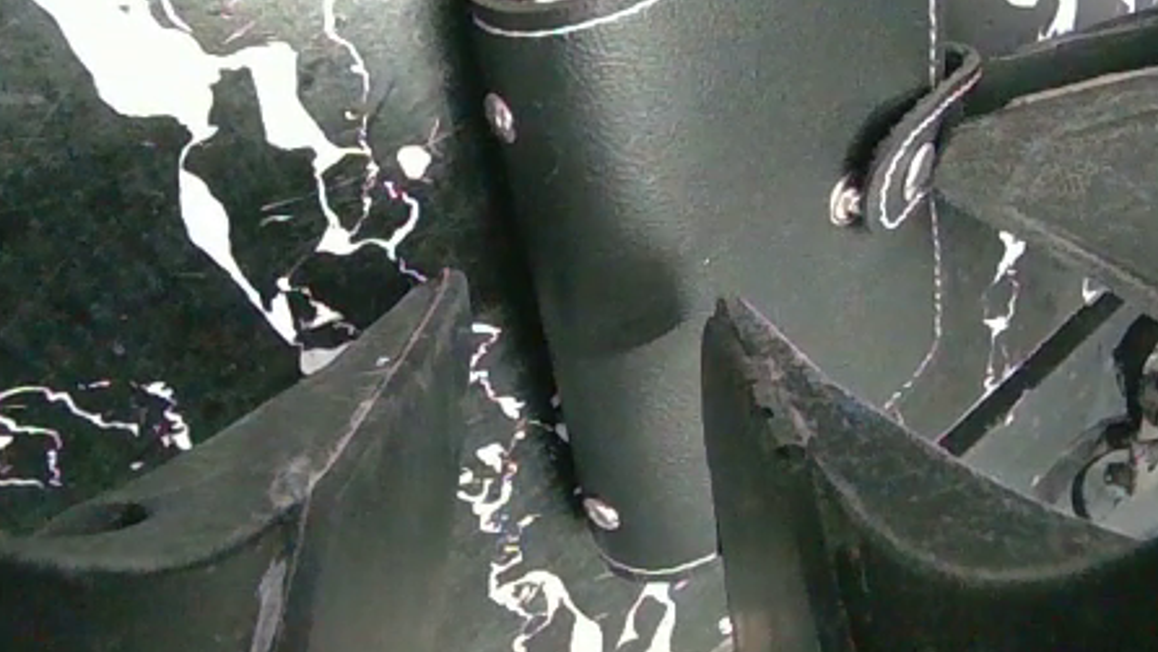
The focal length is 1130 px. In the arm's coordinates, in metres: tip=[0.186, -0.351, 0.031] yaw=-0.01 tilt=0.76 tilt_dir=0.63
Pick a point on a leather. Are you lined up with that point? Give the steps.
Leather: pixel (710, 45)
Where the gripper would land if lowered straight down: (576, 307)
Gap right in the image ~ 0.016 m
Gap up in the image ~ 0.034 m
Image right, in the arm's axes = (cos(yaw), sin(yaw)) = (cos(-0.01), sin(-0.01)) = (1.000, -0.010)
Image up, in the arm's axes = (-sin(yaw), cos(yaw)) = (0.010, 1.000)
Move = gap right * image right + gap up * image up = 0.016 * (1.000, -0.010) + 0.034 * (0.010, 1.000) = (0.016, 0.034) m
Goal = tip + move = (0.186, -0.351) + (0.016, 0.034) = (0.202, -0.317) m
Distance to move = sqrt(0.016**2 + 0.034**2) = 0.038 m
Lined up (within 0.02 m)? 0.038 >= 0.02, so no
